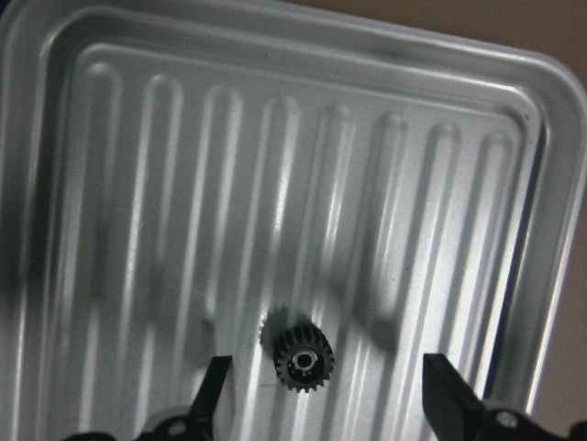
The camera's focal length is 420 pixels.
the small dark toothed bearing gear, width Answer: About 2.1 cm.
